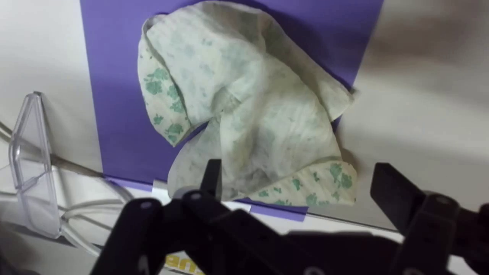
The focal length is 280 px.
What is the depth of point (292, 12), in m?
0.241
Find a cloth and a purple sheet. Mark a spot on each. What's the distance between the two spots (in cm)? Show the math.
Cloth: at (228, 75), depth: about 21.4 cm
Purple sheet: at (328, 26), depth: about 24.3 cm
Gap in the image plane: about 9.8 cm
Depth gap = 24.3 - 21.4 = 2.9 cm
Distance = sqrt(gap in the image plane^2 + depth gap^2) = sqrt(9.8^2 + 2.9^2) = 10.2 cm
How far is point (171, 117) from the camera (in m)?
0.265
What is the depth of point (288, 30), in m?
0.248
